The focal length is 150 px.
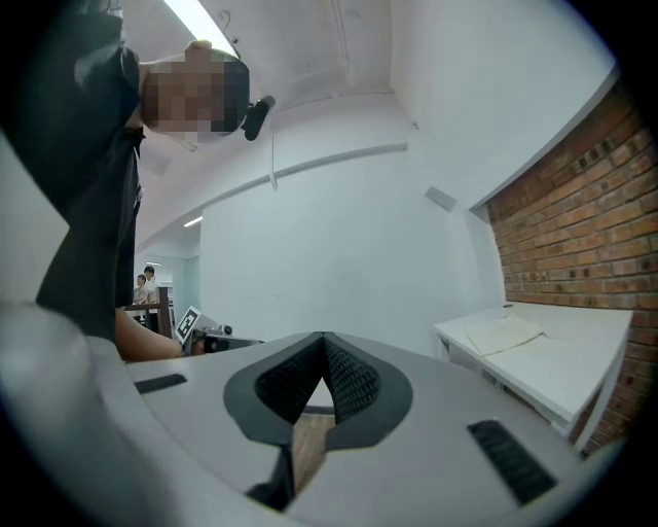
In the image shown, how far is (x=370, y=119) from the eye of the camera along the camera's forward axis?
3.948 feet

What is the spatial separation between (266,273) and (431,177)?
57.95 inches

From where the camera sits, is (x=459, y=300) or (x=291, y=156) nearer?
(x=459, y=300)

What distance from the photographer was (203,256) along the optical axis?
1.398 meters

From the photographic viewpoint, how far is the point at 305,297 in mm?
1128

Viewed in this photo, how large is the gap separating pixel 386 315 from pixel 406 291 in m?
0.220

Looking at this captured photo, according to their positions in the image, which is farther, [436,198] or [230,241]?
[230,241]

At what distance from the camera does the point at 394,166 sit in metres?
1.160

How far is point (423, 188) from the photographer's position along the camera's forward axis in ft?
3.454

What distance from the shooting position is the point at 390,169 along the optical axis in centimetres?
116.4

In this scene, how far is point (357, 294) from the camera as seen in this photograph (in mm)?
1066

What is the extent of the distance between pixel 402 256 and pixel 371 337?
2.010 feet

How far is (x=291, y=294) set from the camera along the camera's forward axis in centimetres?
115.0

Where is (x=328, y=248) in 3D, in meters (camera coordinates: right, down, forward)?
(0.000, -0.063, 1.154)

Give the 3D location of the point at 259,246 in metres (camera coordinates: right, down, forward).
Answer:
(-0.591, -0.090, 1.263)

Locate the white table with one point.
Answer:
[576, 372]

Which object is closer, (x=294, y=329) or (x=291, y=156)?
(x=294, y=329)

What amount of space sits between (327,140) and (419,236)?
1.176m

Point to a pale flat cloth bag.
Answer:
(504, 330)
